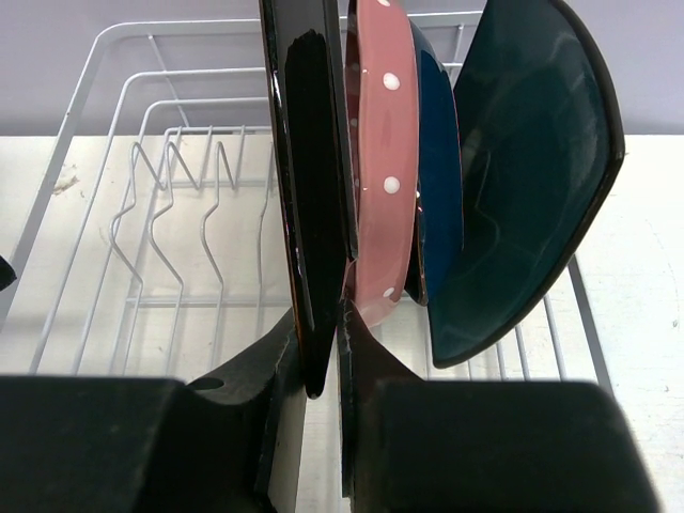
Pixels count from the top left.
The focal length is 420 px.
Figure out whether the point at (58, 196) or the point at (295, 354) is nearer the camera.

Looking at the point at (295, 354) and the point at (58, 196), what sits nearer the lens is the point at (295, 354).

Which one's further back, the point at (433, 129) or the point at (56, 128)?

Checking the point at (433, 129) against the point at (56, 128), the farther from the camera turns out to be the point at (56, 128).

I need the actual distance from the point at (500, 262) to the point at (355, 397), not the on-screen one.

A string stretched from the point at (500, 262) to the point at (355, 397) would measure 155 mm.

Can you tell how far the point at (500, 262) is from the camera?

The distance between the lens and the point at (500, 262) is 202 mm.

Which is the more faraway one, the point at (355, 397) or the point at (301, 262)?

From the camera's viewpoint, the farther of the point at (355, 397) and the point at (301, 262) is the point at (301, 262).

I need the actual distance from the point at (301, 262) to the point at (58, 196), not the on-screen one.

Going straight from the point at (301, 262) to the point at (58, 196) covers 359 mm.

